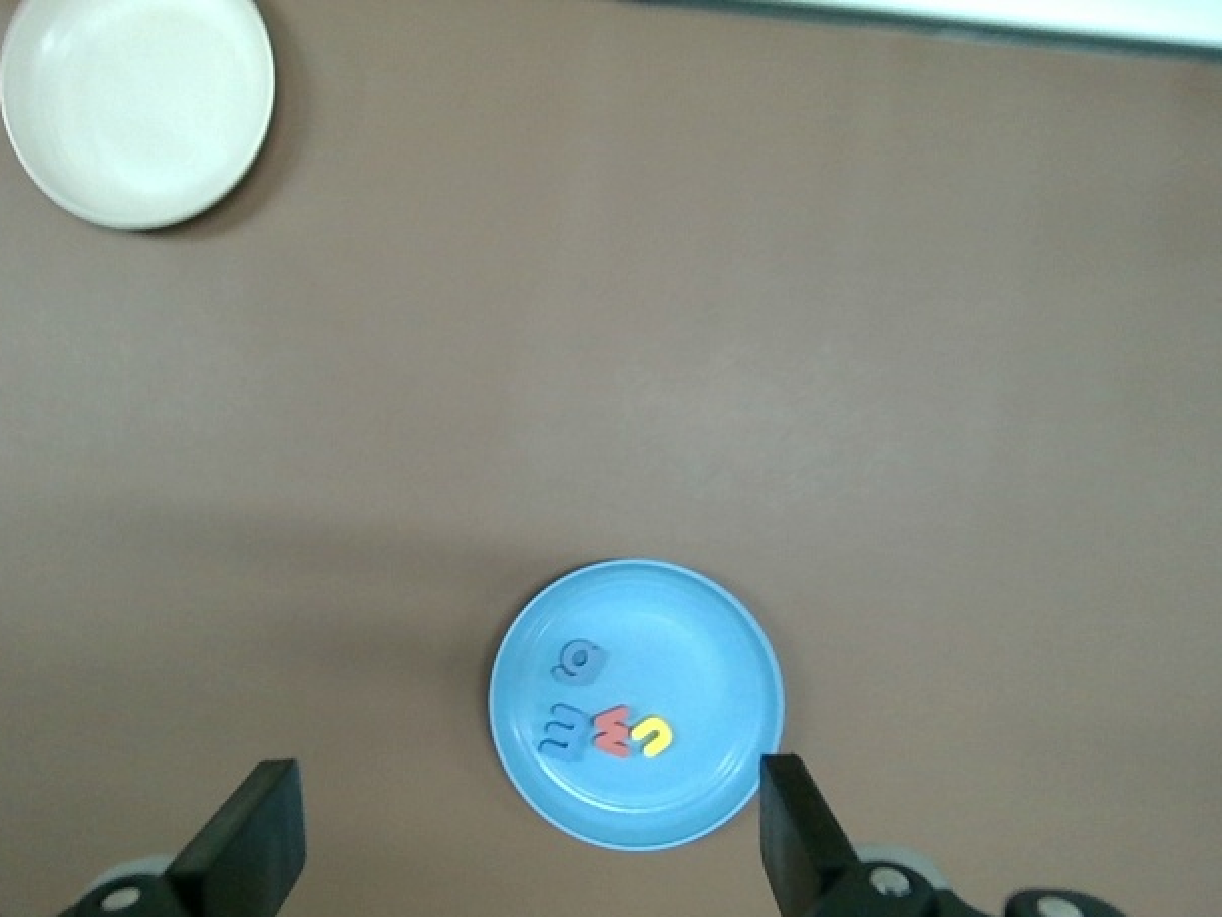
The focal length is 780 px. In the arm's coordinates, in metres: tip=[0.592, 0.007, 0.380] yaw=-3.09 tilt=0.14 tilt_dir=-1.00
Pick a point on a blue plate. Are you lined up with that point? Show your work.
Blue plate: pixel (635, 677)
Going straight down, the gripper lands at: (603, 576)
Gap right in the image ≈ 0.020 m
Gap up in the image ≈ -0.071 m
Image right, in the arm's axes = (cos(yaw), sin(yaw)) = (cos(-3.09), sin(-3.09)) = (-0.999, -0.052)
Image up, in the arm's axes = (-sin(yaw), cos(yaw)) = (0.052, -0.999)
Move = gap right × image right + gap up × image up = 0.020 × (-0.999, -0.052) + (-0.071) × (0.052, -0.999) = (-0.024, 0.070) m
Target = tip + move = (0.592, 0.007) + (-0.024, 0.070) = (0.568, 0.077) m
Distance to move = √((-0.024)² + 0.070²) = 0.074 m
Lined up (within 0.02 m)? 0.074 ≥ 0.02, so no
